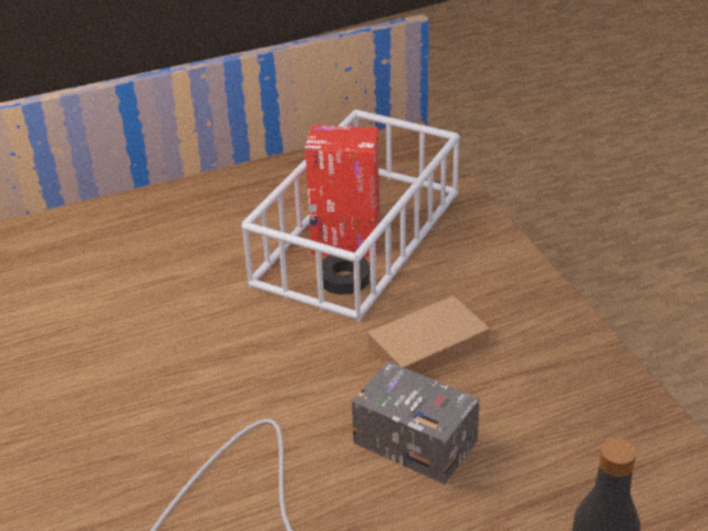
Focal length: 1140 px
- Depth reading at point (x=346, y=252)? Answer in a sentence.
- Looking through the camera, point (x=346, y=252) is about 1.43 m away.
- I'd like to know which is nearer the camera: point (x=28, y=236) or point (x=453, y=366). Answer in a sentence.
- Of the two, point (x=28, y=236) and point (x=453, y=366), the one nearest the camera is point (x=453, y=366).
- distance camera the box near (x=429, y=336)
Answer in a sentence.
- The box near (x=429, y=336) lies at roughly 1.42 m from the camera.
